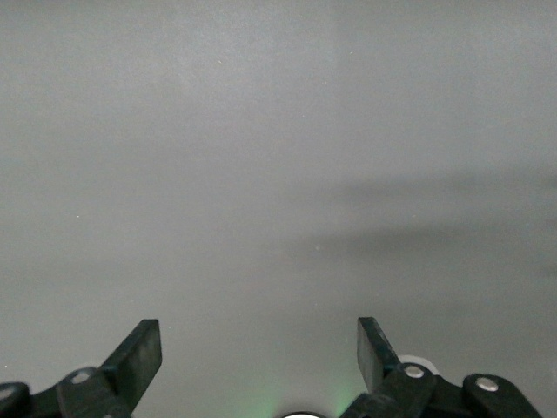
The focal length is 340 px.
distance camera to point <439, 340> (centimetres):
58
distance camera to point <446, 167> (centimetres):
50
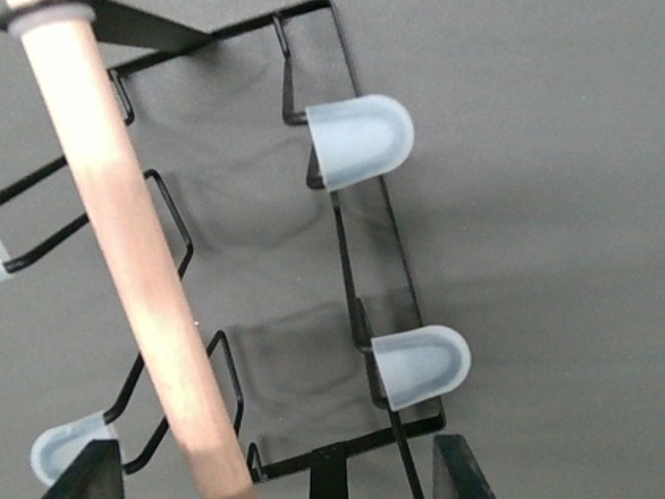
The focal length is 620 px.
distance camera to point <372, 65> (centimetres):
29
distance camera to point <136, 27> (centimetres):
17
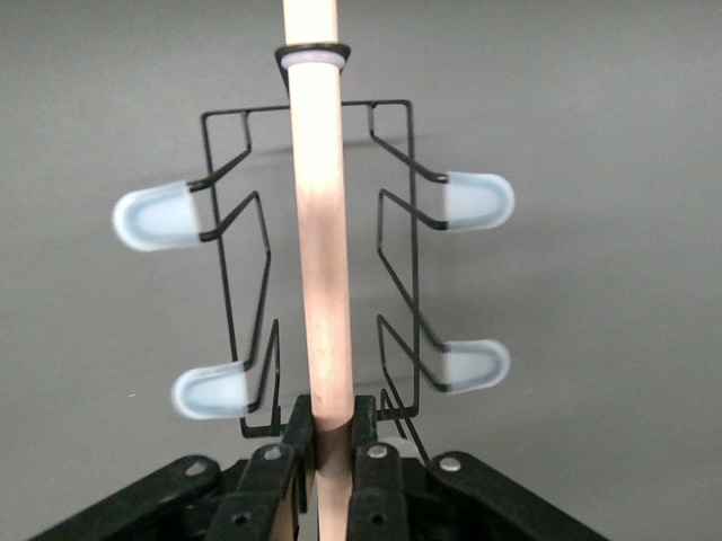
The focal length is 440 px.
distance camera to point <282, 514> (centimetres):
10
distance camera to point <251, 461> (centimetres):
12
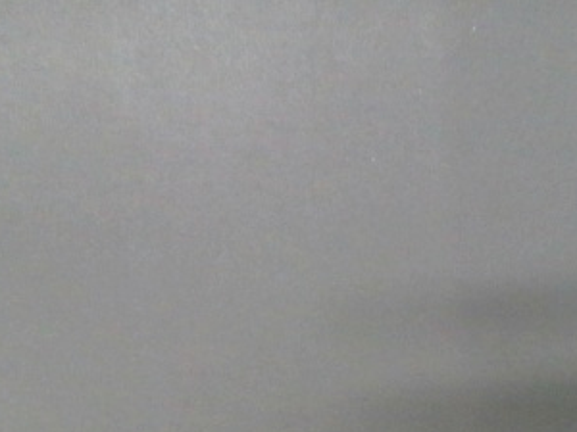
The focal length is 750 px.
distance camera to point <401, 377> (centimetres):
53
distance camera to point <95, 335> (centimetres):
55
